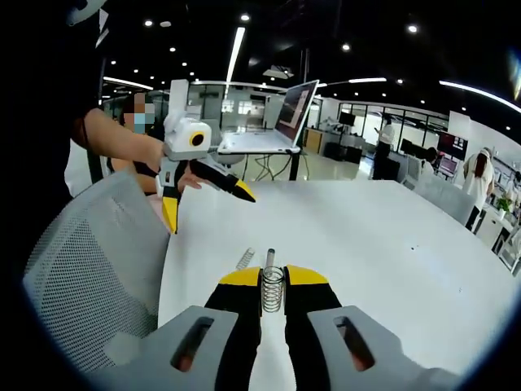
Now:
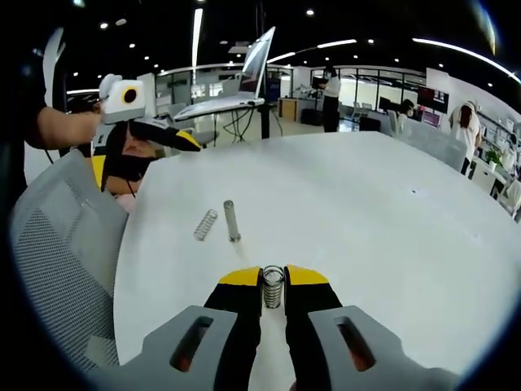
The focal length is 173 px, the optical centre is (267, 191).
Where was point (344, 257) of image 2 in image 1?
[345, 298]
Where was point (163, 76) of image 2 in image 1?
[196, 85]
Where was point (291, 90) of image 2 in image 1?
[319, 121]
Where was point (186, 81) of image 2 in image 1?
[218, 94]
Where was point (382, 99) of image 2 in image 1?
[404, 141]
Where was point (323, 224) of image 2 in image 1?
[334, 271]
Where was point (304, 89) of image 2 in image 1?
[330, 122]
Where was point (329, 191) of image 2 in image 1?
[342, 243]
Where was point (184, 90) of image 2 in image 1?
[215, 102]
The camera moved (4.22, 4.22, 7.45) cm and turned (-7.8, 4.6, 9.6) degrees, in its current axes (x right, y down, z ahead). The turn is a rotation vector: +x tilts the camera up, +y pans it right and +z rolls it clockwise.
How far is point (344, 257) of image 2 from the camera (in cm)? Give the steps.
In image 1: (345, 298)
Lens distortion: too large to triangulate
Estimated depth ≈ 18.7 cm
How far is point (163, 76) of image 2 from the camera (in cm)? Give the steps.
In image 1: (196, 85)
Lens distortion: too large to triangulate
Estimated depth ≈ 375.6 cm
